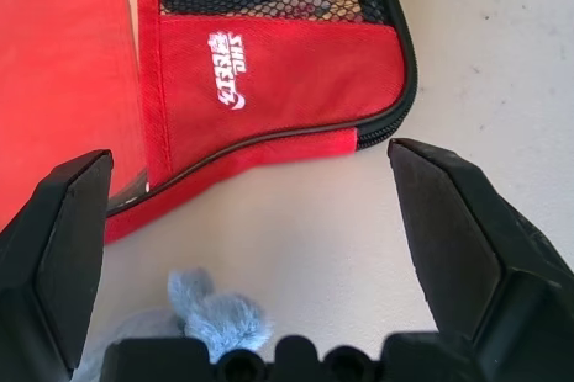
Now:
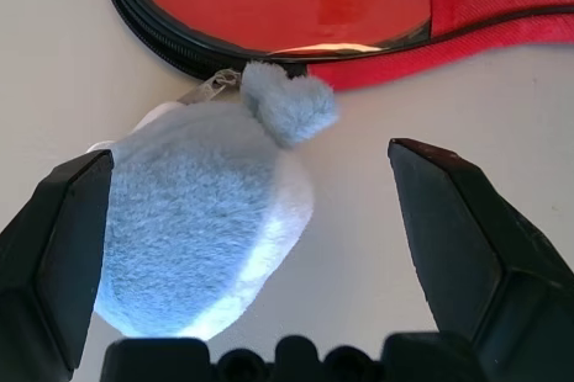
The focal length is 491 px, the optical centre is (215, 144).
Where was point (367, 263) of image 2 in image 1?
out of view
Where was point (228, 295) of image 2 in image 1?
out of view
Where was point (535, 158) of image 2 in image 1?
hidden
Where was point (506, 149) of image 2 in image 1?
hidden
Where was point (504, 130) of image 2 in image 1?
hidden
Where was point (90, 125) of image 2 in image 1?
hidden
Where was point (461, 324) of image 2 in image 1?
on the gripper
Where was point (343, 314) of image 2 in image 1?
out of view
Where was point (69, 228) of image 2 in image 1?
on the gripper
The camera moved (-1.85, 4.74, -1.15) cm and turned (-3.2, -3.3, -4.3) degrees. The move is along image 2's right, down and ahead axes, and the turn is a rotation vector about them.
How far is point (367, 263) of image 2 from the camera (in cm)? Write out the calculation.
Match in image 1: out of view, so can't triangulate
Depth ~ 19.2 cm
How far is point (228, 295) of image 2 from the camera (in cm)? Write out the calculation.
Match in image 1: out of view, so can't triangulate
Depth ~ 14.4 cm
